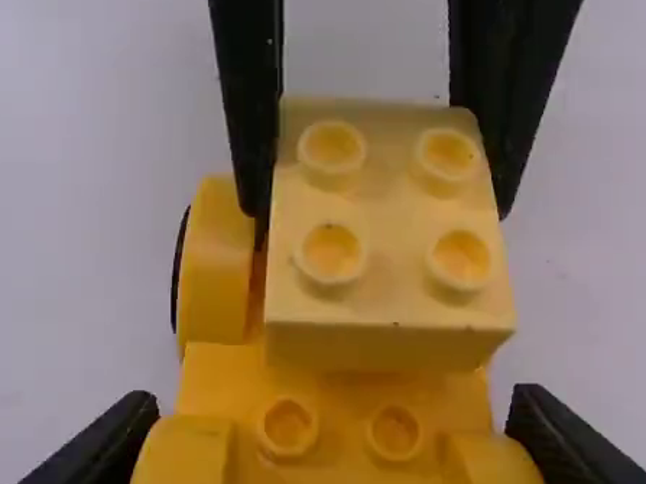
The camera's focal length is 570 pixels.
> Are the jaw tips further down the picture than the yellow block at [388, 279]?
yes
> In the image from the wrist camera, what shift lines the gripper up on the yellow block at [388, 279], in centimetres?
0.6 cm right / 3.2 cm up
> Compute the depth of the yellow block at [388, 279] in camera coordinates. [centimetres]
approximately 7.4 cm
